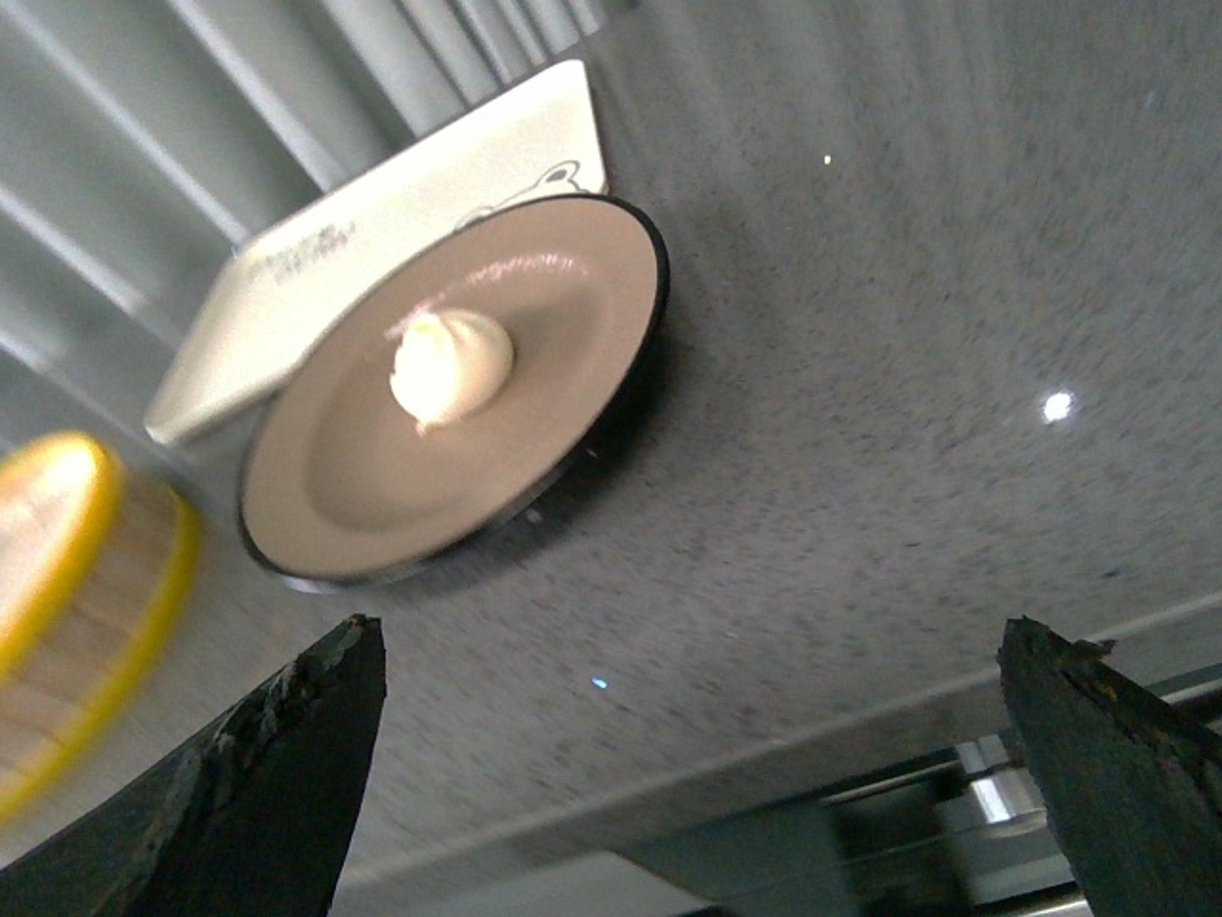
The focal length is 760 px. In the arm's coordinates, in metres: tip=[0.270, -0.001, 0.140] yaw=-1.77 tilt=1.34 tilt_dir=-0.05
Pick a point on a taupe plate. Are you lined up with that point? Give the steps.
Taupe plate: pixel (354, 497)
Spot straight below the gripper: (907, 888)
Gap right in the picture ≈ -0.192 m
Gap up in the picture ≈ 0.171 m
Picture right, in the arm's axes = (cos(yaw), sin(yaw)) = (cos(-1.77), sin(-1.77)) = (-0.198, -0.980)
Picture up, in the arm's axes = (-sin(yaw), cos(yaw)) = (0.980, -0.198)
Move = gap right × picture right + gap up × picture up = -0.192 × (-0.198, -0.980) + 0.171 × (0.980, -0.198) = (0.206, 0.154) m
Goal = tip + move = (0.270, -0.001) + (0.206, 0.154) = (0.476, 0.153) m
Length of the move = √(0.206² + 0.154²) = 0.257 m
Lined up (within 0.02 m)? 0.257 ≥ 0.02, so no
